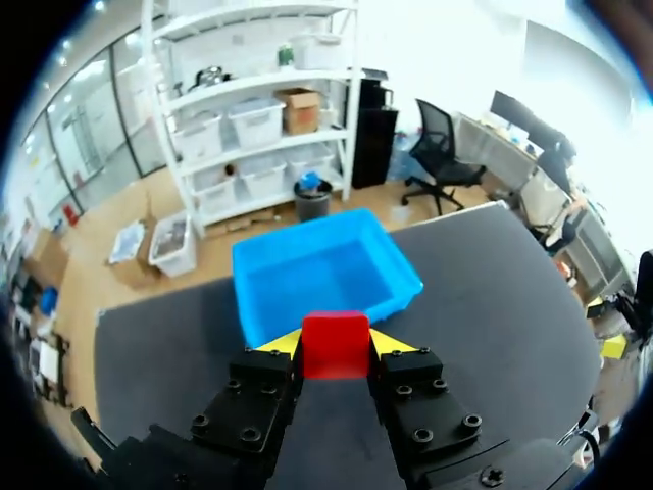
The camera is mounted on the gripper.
Input: Need depth of the red cube seen at (335, 343) from the camera. Measure in m. Just the number.
Output: 0.10
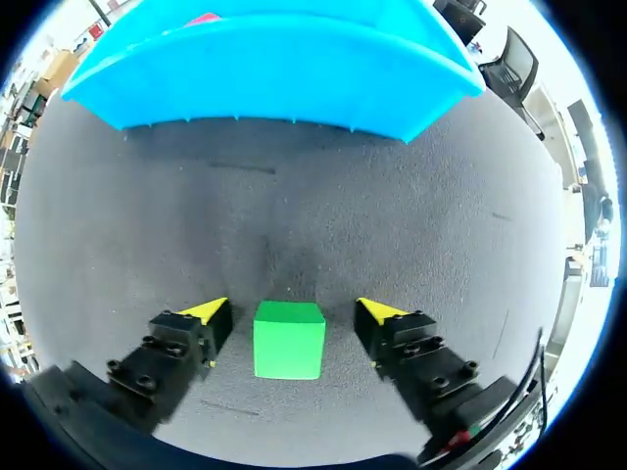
Input: Need depth of the green cube seen at (289, 340) from the camera. Measure in m. Just the number.
Output: 0.07
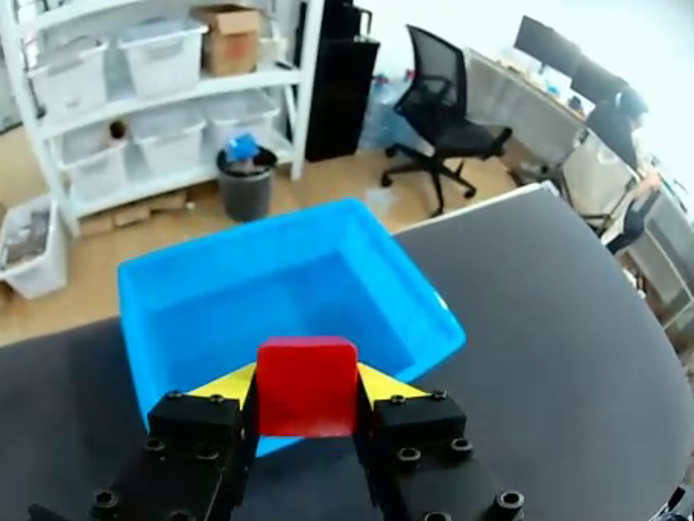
Input: Need depth of point (214, 467) from the camera. Measure in m. Just the number.
Output: 0.06
